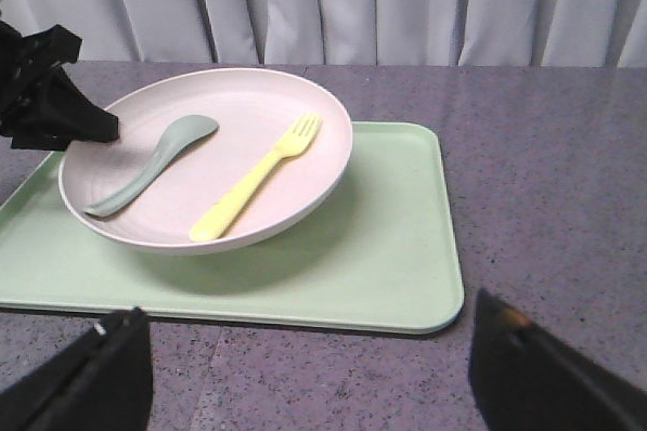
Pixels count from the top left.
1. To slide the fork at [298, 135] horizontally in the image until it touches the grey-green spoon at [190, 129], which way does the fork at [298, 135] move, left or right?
Left.
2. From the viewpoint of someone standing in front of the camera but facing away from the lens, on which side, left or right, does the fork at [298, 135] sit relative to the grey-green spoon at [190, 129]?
Right.
